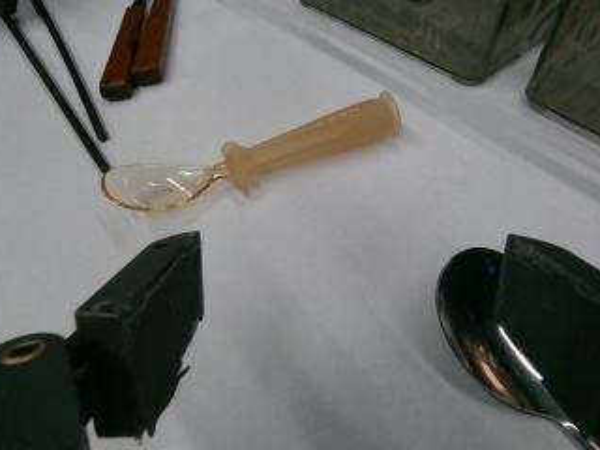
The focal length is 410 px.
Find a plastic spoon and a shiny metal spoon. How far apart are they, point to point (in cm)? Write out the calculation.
Plastic spoon: at (141, 186), depth ≈ 18.3 cm
Shiny metal spoon: at (497, 366), depth ≈ 10.9 cm
Difference across the image ≈ 13.8 cm
Depth difference = 18.3 - 10.9 = 7.4 cm
Total distance = sqrt(difference across the image^2 + depth difference^2) = sqrt(13.8^2 + 7.4^2) = 15.7 cm
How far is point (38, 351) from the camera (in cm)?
5.8
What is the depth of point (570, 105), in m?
0.179
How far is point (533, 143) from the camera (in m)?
0.180
